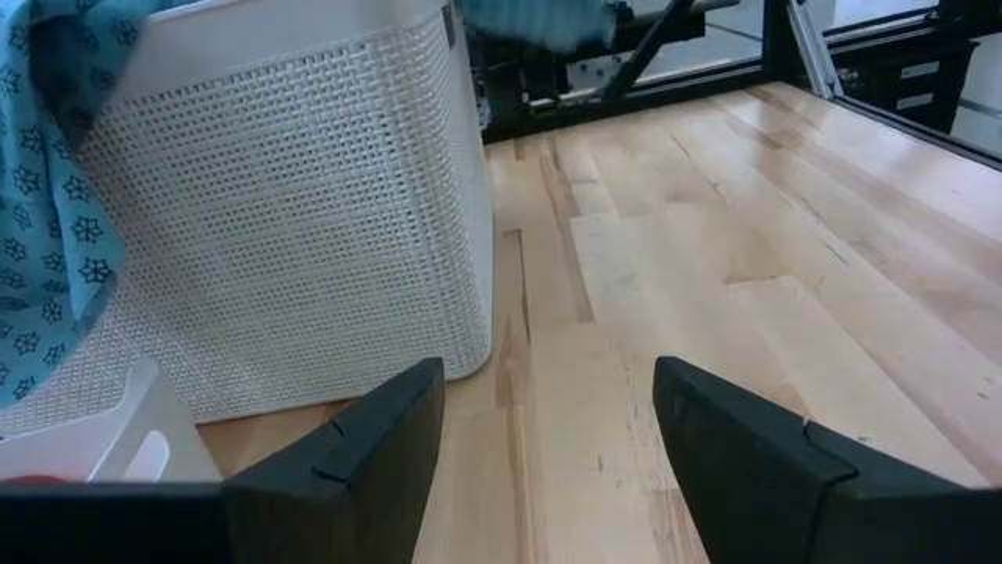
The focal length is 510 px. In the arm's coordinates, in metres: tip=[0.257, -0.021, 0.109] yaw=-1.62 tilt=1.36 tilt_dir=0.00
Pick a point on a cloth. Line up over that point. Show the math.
Cloth: at (68, 38)
Spot straight below the gripper: below the image
Gap right in the image ~ -0.168 m
Gap up in the image ~ 0.137 m
Image right, in the arm's axes = (cos(yaw), sin(yaw)) = (cos(-1.62), sin(-1.62)) = (-0.049, -0.999)
Image up, in the arm's axes = (-sin(yaw), cos(yaw)) = (0.999, -0.049)
Move = gap right * image right + gap up * image up = -0.168 * (-0.049, -0.999) + 0.137 * (0.999, -0.049) = (0.145, 0.161) m
New position = tip + move = (0.257, -0.021) + (0.145, 0.161) = (0.402, 0.140) m
Length of the move = sqrt(0.145**2 + 0.161**2) = 0.217 m
Lined up to begin with (within 0.02 m)? 0.217 >= 0.02, so no
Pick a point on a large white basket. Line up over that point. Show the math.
Large white basket: at (284, 151)
Spot straight below the gripper: below the image
Gap right in the image ~ -0.113 m
Gap up in the image ~ 0.153 m
Image right, in the arm's axes = (cos(yaw), sin(yaw)) = (cos(-1.62), sin(-1.62)) = (-0.049, -0.999)
Image up, in the arm's axes = (-sin(yaw), cos(yaw)) = (0.999, -0.049)
Move = gap right * image right + gap up * image up = -0.113 * (-0.049, -0.999) + 0.153 * (0.999, -0.049) = (0.158, 0.105) m
New position = tip + move = (0.257, -0.021) + (0.158, 0.105) = (0.415, 0.084) m
Length of the move = sqrt(0.158**2 + 0.105**2) = 0.190 m
Lined up to begin with (within 0.02 m)? 0.190 >= 0.02, so no
